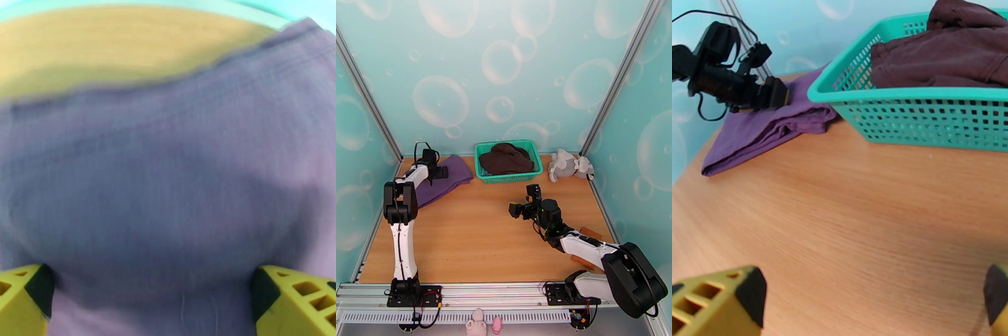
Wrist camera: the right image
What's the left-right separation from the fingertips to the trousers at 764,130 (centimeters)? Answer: To line the gripper up with the trousers at 764,130, it needs to move 20.1 cm to the left.
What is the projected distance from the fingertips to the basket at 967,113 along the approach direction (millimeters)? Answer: The along-axis distance from the fingertips to the basket at 967,113 works out to 163 mm.
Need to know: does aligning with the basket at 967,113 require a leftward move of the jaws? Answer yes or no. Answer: No
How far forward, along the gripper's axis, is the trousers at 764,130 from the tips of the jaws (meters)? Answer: Along the gripper's pointing direction, the trousers at 764,130 lies ahead of the fingertips by 0.338 m.
